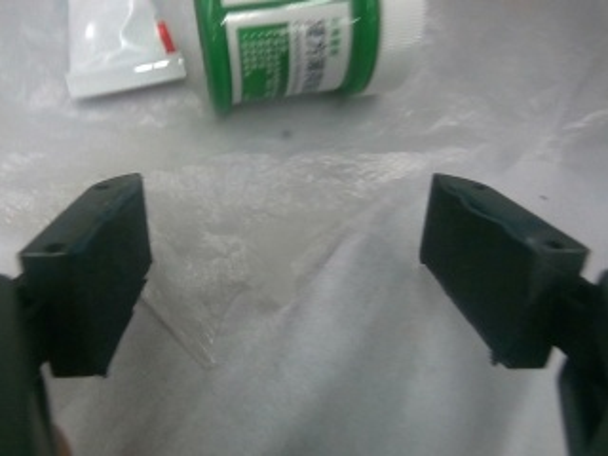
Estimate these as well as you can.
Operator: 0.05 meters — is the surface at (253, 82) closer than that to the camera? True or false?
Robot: false
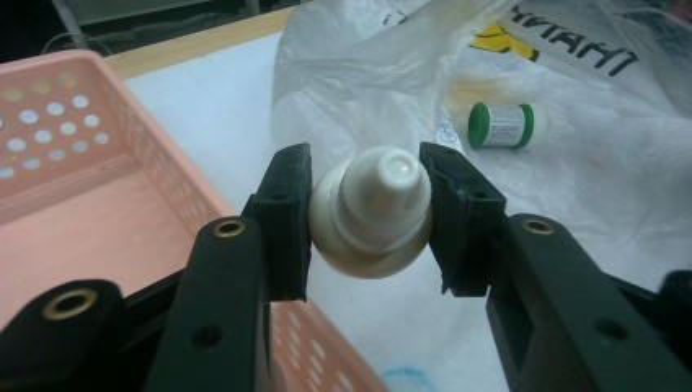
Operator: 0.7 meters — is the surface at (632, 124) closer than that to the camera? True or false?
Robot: true
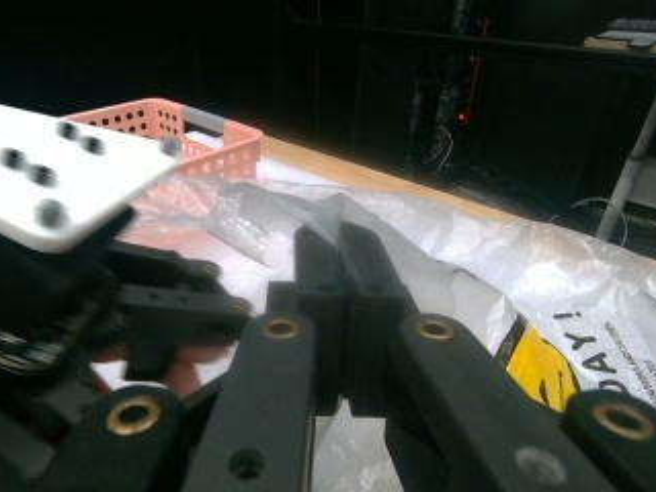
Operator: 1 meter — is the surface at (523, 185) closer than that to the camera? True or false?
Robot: false
